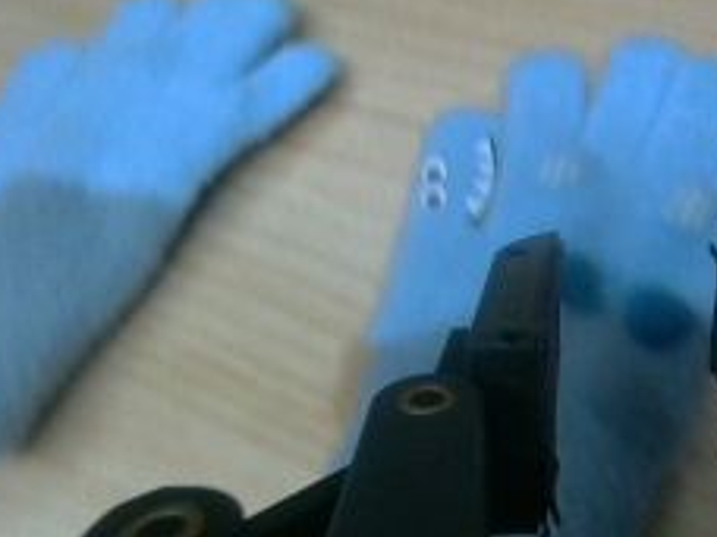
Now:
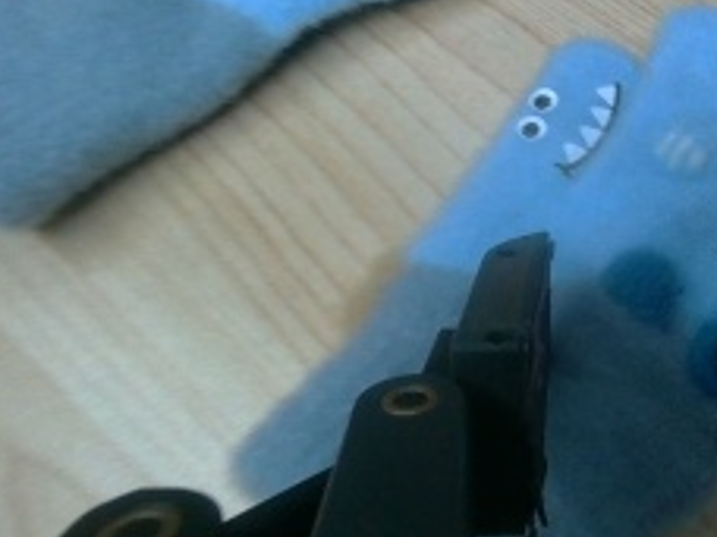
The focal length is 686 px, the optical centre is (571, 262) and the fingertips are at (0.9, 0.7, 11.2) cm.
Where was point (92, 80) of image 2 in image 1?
[22, 297]
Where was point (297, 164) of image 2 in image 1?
[238, 304]
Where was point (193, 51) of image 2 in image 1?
[107, 240]
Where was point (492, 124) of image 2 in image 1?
[397, 207]
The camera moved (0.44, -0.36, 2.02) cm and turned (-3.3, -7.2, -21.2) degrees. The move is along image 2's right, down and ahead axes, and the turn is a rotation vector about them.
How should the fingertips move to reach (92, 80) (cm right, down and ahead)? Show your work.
In image 1: (22, 297)
Lens distortion: small
Without the rotation = (22, 297) rotated by (3.3, 7.2, 21.2) degrees = (175, 87)
Parallax in x = 175 - 92 = 83 px
Pixels from centre = 175 - 571 = -396 px
Depth = (focal length * move right - pixels from centre * move ahead) / parallax = (686 * 0.44 - (-396) * 2.02) / 83 = (301.84 - (-799.92)) / 83 = 1101.76 / 83 = 13.3 cm
Right of the camera = (x - centre x) * depth / focal length = (92 - 571) * 13.3 / 686 = -9.3 cm
Down from the camera = (y - centre y) * depth / focal length = (80 - 262) * 13.3 / 686 = -3.5 cm
Offset = (right, down, depth) - fingertips = (-9.3, -3.5, 13.3) - (0.9, 0.7, 11.2) = (-10.2, -4.2, 2.1) cm
Between the fingers? no
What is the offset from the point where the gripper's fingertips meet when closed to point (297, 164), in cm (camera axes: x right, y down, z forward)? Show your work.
In image 1: (238, 304)
Lens distortion: small
Without the rotation = (238, 304) rotated by (3.3, 7.2, 21.2) degrees = (350, 162)
Parallax in x = 350 - 297 = 53 px
Pixels from centre = 350 - 571 = -221 px
Depth = (focal length * move right - pixels from centre * move ahead) / parallax = (686 * 0.44 - (-221) * 2.02) / 53 = (301.84 - (-446.42)) / 53 = 748.26 / 53 = 14.1 cm
Right of the camera = (x - centre x) * depth / focal length = (297 - 571) * 14.1 / 686 = -5.6 cm
Down from the camera = (y - centre y) * depth / focal length = (164 - 262) * 14.1 / 686 = -2.0 cm
Offset = (right, down, depth) - fingertips = (-5.6, -2.0, 14.1) - (0.9, 0.7, 11.2) = (-6.5, -2.7, 2.9) cm
Between the fingers? no
